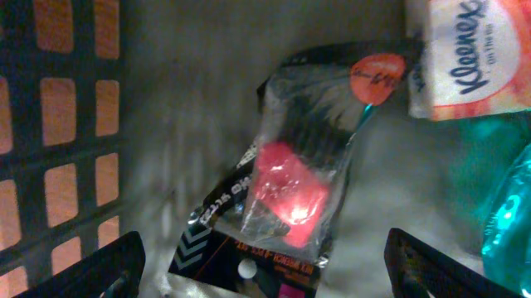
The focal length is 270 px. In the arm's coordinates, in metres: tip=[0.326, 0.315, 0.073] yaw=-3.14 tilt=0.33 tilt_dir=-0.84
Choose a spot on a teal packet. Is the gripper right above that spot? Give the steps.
Teal packet: pixel (506, 206)
Going straight down, the gripper lands at: (285, 194)
Error right in the image: about 0.098 m
Error up in the image: about 0.006 m (measured in the arm's xy plane; from this camera angle, the point appears below the landing spot)
Image right, in the arm's axes = (cos(yaw), sin(yaw)) = (cos(-3.14), sin(-3.14)) = (-1.000, -0.002)
Image up, in the arm's axes = (-sin(yaw), cos(yaw)) = (0.002, -1.000)
Move = error right * image right + error up * image up = 0.098 * (-1.000, -0.002) + 0.006 * (0.002, -1.000) = (-0.098, -0.006) m
Goal = tip + move = (0.326, 0.315) + (-0.098, -0.006) = (0.228, 0.309) m
Length of the move = sqrt((-0.098)^2 + (-0.006)^2) = 0.098 m
Lined up (within 0.02 m)? 0.098 >= 0.02, so no
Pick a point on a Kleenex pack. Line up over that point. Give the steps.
Kleenex pack: pixel (469, 54)
Going straight down, the gripper lands at: (285, 194)
Error right in the image: about 0.064 m
Error up in the image: about 0.067 m
Image right, in the arm's axes = (cos(yaw), sin(yaw)) = (cos(-3.14), sin(-3.14)) = (-1.000, -0.002)
Image up, in the arm's axes = (-sin(yaw), cos(yaw)) = (0.002, -1.000)
Move = error right * image right + error up * image up = 0.064 * (-1.000, -0.002) + 0.067 * (0.002, -1.000) = (-0.064, -0.067) m
Goal = tip + move = (0.326, 0.315) + (-0.064, -0.067) = (0.262, 0.248) m
Length of the move = sqrt((-0.064)^2 + (-0.067)^2) = 0.093 m
Lined up already (within 0.02 m)? 0.093 >= 0.02, so no
